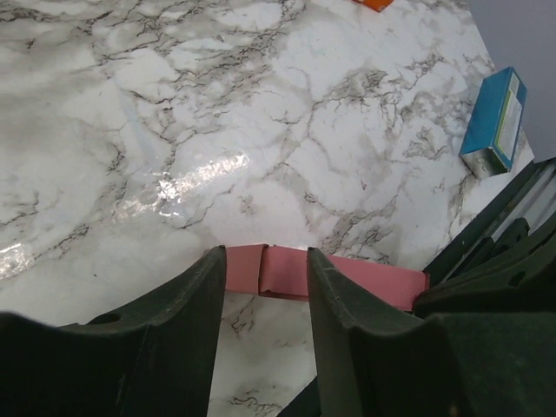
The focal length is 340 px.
(1) what is distance of the paper box seen at [287, 272] to the camera
Measure in centimeters.
Solution: 16.6 cm
(2) For this photo, is pixel [386, 62] or pixel [144, 16] closer to the camera?
Solution: Pixel [144, 16]
(3) does pixel [441, 223] exceed 20 cm in distance from the camera
Return a boolean.
Solution: True
(4) Nearer to camera: pixel [519, 230], or pixel [122, 256]?
Solution: Pixel [122, 256]
(5) Check: pixel [512, 69] nearer than 30 cm to camera? Return a boolean.
Solution: False
(6) Camera-to-pixel [120, 228] range? Measure in centimeters.
Solution: 20.8 cm
